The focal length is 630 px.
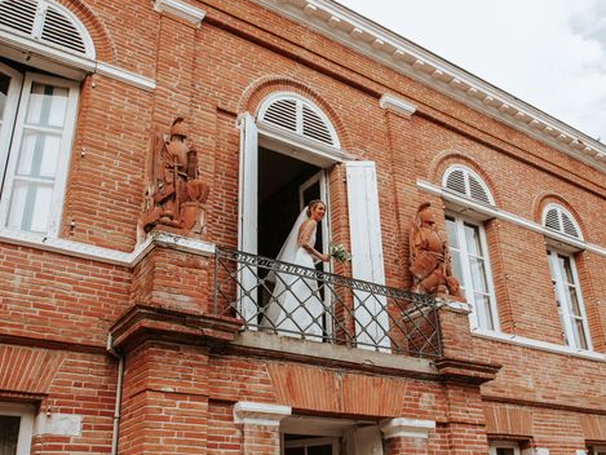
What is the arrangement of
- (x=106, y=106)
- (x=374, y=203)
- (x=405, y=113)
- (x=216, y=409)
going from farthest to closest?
(x=405, y=113) > (x=374, y=203) > (x=106, y=106) > (x=216, y=409)

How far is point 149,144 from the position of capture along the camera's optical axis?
7341 millimetres

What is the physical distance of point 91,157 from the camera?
6904 mm

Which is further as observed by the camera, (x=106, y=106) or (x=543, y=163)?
(x=543, y=163)

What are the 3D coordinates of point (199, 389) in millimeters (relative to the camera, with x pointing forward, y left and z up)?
(5692, 923, -1450)

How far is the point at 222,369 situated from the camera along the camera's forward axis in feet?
19.8

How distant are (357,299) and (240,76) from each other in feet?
11.1

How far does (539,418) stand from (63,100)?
309 inches

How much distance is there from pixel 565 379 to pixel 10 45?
909 cm

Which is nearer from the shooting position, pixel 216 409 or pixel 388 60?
pixel 216 409

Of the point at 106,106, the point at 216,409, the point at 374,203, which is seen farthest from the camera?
the point at 374,203

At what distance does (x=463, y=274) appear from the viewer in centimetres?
1002

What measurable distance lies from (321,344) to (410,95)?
552cm

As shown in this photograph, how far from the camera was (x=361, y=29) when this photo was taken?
9.99 metres

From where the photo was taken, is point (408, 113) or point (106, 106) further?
point (408, 113)

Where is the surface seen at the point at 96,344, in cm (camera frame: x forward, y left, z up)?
(609, 197, -111)

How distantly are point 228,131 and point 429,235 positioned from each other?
9.79ft

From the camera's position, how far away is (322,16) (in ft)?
31.8

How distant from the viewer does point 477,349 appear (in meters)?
9.15

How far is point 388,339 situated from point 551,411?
11.3ft

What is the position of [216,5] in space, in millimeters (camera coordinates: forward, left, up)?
(8741, 1181, 3031)

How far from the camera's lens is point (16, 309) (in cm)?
586

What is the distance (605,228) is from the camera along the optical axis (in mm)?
12802
